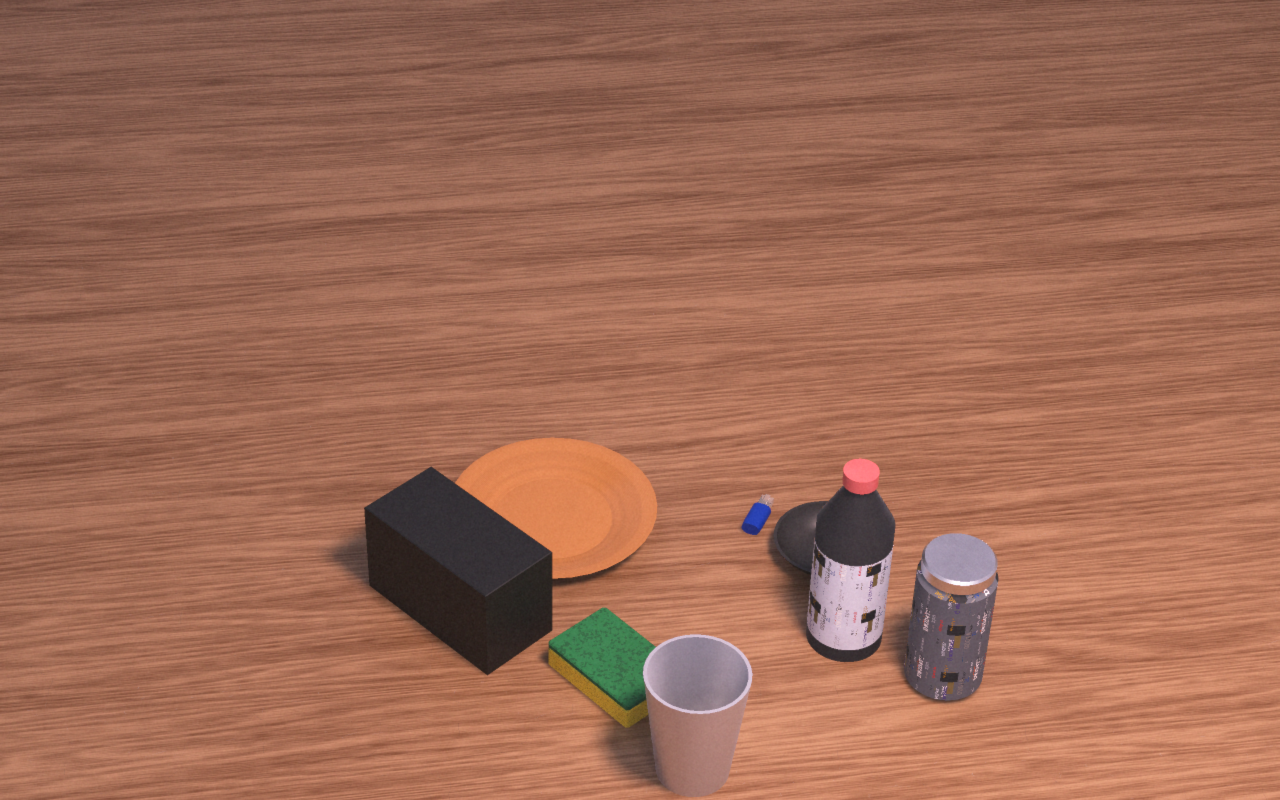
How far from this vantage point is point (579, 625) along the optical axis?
6.850 feet

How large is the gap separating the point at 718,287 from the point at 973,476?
37.4cm

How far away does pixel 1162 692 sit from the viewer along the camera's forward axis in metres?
2.081

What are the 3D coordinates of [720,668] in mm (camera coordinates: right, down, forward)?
(66, 219, 1970)

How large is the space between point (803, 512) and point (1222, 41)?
40.82 inches

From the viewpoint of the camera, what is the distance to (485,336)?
2441 millimetres

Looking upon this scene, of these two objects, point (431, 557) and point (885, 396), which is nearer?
point (431, 557)

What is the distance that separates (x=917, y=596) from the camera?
2015 millimetres

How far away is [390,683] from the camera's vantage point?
81.44 inches

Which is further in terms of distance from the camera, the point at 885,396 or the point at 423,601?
the point at 885,396

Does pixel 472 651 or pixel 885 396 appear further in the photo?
pixel 885 396

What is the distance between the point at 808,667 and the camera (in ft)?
6.871

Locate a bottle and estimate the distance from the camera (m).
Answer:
(851, 568), 2.028 m

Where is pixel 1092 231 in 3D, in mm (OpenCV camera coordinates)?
(489, -182, 2605)

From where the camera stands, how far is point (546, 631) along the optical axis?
2.114 metres

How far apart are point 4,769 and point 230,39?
1148 mm

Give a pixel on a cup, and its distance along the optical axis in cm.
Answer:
(695, 685), 198.8 cm

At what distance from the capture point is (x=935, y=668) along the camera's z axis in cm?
203.9

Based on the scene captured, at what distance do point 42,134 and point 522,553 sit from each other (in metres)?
0.962
